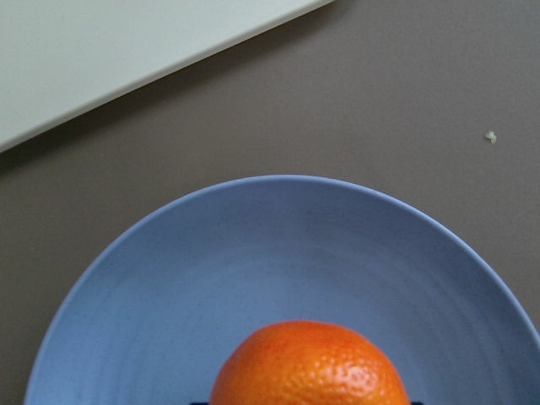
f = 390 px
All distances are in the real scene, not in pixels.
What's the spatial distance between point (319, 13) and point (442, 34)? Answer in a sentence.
The real-world distance between point (319, 13) and point (442, 34) is approximately 68 mm.
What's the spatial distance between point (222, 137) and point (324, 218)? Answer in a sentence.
The real-world distance between point (222, 137) and point (324, 218) is approximately 72 mm.
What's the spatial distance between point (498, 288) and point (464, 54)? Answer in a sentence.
The real-world distance between point (498, 288) and point (464, 54) is approximately 125 mm.
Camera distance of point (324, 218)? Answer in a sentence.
Point (324, 218) has a depth from the camera of 185 mm.
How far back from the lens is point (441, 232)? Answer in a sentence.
Seen from the camera, point (441, 232) lies at a depth of 171 mm.
